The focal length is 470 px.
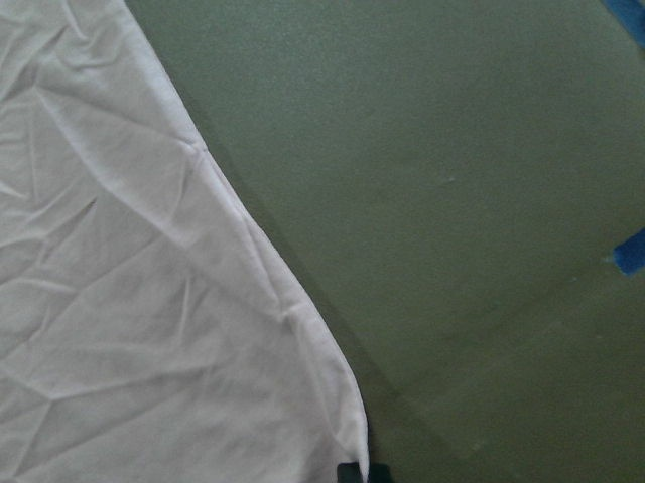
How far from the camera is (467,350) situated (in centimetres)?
15.8

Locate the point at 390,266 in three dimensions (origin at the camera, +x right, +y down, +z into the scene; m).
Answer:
(0.024, 0.009, 0.165)

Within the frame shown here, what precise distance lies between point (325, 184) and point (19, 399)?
0.140m

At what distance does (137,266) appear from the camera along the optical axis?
17.5cm

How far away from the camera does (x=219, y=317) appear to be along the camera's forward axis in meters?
0.169

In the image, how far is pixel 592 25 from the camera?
16.8 cm

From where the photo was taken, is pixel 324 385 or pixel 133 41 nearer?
pixel 324 385

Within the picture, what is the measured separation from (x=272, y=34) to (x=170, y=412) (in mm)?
147

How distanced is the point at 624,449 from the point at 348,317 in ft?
0.320

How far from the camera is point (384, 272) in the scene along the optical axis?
6.50 inches

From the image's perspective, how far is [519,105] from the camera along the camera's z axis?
0.549ft

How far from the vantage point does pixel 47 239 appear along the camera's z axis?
181 mm

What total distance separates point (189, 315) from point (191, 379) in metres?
0.023

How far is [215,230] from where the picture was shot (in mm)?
173

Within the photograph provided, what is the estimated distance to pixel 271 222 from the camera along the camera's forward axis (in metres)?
0.172

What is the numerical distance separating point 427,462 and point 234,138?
0.134 meters

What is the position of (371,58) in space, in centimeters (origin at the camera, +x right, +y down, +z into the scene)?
(1.8, -6.9, 17.6)

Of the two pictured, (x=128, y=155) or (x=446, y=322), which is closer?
(x=446, y=322)

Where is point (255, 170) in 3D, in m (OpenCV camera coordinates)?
(-0.026, -0.026, 0.176)

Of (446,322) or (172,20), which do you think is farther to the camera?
(172,20)

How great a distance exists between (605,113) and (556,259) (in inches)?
2.16
